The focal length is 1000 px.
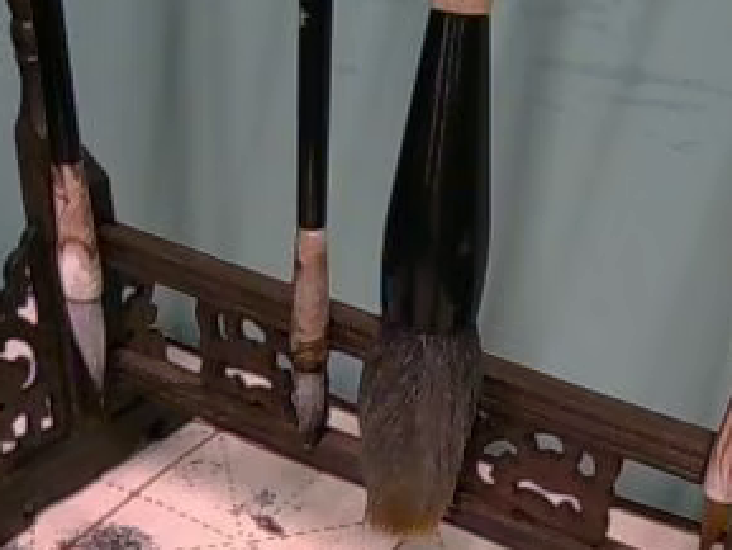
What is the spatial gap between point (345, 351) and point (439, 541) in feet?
0.35

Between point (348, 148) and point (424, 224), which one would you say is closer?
point (424, 224)

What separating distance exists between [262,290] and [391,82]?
113 millimetres

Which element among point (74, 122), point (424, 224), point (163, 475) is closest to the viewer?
point (424, 224)

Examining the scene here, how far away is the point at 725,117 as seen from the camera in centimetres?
31.7

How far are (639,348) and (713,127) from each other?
0.09m

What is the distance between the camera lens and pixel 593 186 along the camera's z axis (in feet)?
1.14

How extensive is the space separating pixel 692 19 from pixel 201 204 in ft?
0.71

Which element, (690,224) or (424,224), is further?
(690,224)

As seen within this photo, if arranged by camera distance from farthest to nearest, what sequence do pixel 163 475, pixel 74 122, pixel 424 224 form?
pixel 163 475
pixel 74 122
pixel 424 224

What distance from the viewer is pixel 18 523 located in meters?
0.35

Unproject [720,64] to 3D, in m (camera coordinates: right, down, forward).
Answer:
(0.111, -0.066, 0.313)

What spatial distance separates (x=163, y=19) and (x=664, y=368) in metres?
0.23

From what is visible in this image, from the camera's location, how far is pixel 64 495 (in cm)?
36.4

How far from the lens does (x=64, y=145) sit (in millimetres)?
299

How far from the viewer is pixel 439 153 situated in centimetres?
22.1

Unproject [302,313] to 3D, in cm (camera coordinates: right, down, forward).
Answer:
(-1.6, 1.1, 27.3)

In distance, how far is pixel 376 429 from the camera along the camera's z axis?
249 mm

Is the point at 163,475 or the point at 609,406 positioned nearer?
the point at 609,406

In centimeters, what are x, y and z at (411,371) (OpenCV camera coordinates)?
(1.1, 2.3, 23.9)

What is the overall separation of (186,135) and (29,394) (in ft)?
0.44

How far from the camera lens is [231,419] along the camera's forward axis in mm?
320

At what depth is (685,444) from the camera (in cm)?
23.5
